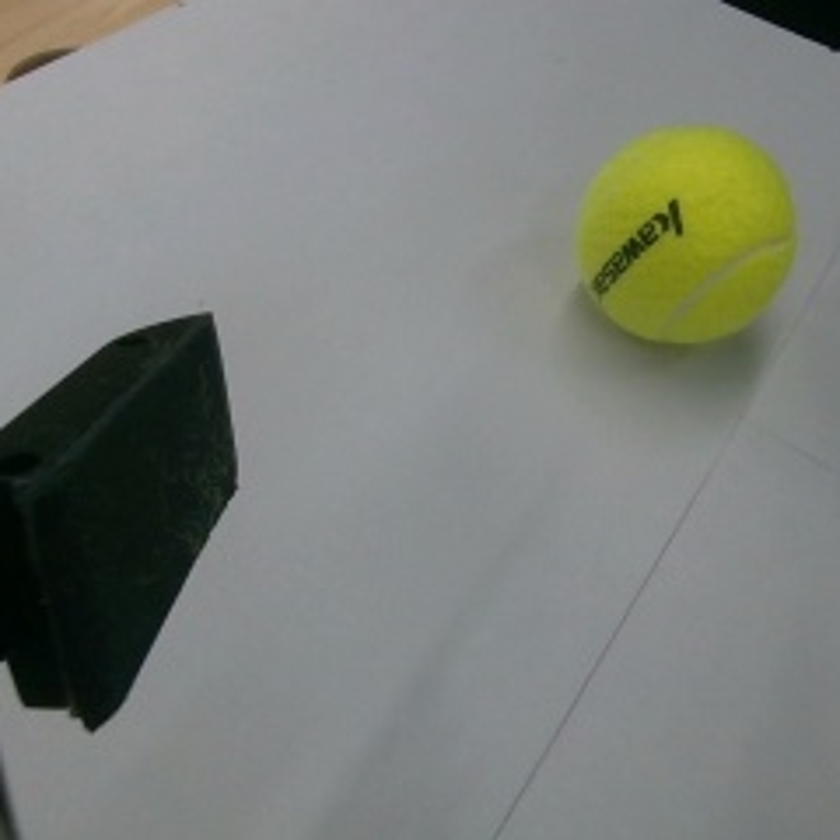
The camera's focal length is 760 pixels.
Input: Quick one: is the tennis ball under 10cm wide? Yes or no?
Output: yes
